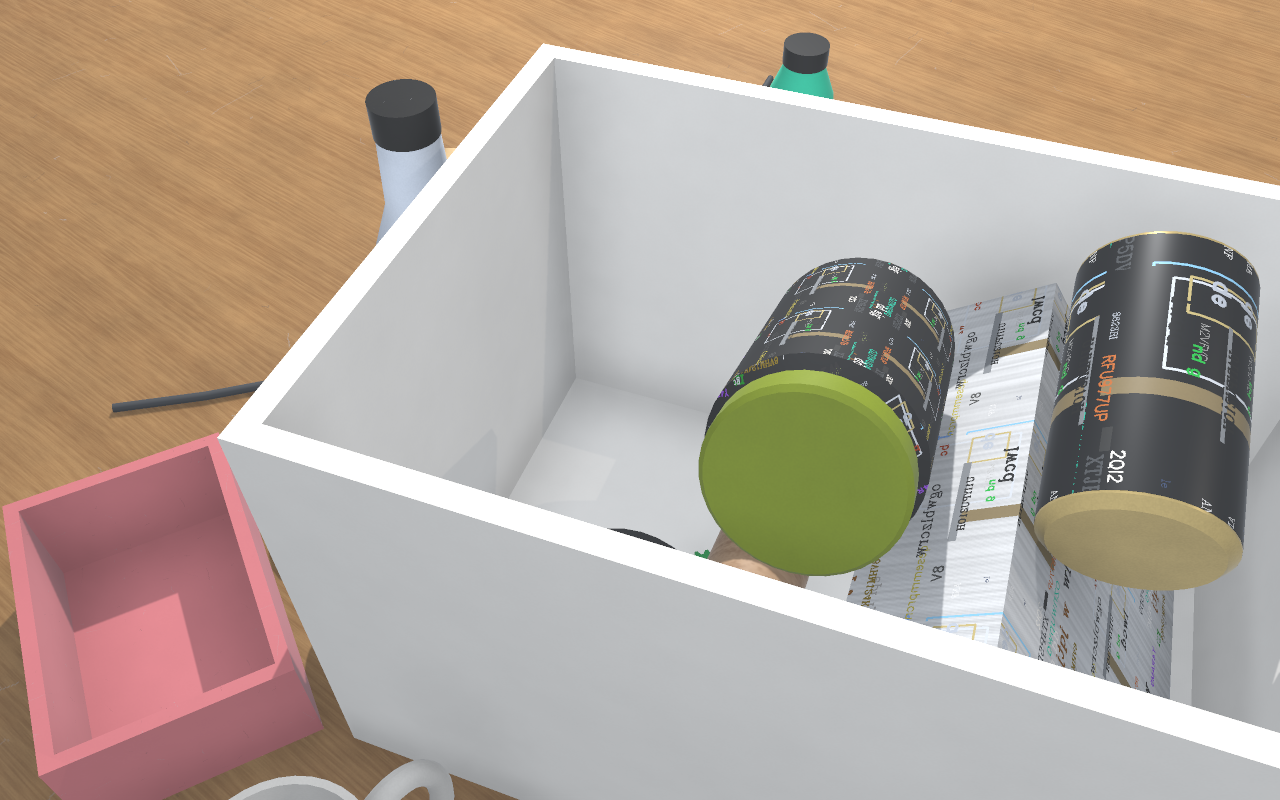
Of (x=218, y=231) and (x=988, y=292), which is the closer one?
(x=988, y=292)

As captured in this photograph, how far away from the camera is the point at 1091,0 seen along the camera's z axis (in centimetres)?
98.1

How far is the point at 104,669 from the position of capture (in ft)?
1.74

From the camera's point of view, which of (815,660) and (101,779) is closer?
(815,660)

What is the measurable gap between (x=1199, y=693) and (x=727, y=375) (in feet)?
0.93

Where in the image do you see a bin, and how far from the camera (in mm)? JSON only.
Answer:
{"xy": [152, 629], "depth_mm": 544}

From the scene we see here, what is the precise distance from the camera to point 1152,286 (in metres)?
0.39

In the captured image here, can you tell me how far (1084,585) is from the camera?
42.2cm

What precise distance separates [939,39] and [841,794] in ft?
2.46

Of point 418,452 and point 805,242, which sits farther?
point 805,242

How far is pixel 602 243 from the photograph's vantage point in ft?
1.88

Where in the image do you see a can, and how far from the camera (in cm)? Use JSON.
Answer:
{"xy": [1153, 414], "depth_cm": 36.1}

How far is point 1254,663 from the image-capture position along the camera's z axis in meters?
0.45

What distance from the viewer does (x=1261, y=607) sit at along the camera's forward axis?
46.0 centimetres

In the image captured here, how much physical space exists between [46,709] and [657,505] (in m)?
0.30

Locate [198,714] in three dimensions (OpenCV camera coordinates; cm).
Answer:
(-18.8, 13.4, 45.8)

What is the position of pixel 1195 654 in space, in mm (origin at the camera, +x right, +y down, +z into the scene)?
(273, 125, 528)

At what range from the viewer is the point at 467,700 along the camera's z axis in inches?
16.79

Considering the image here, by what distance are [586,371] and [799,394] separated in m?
0.33
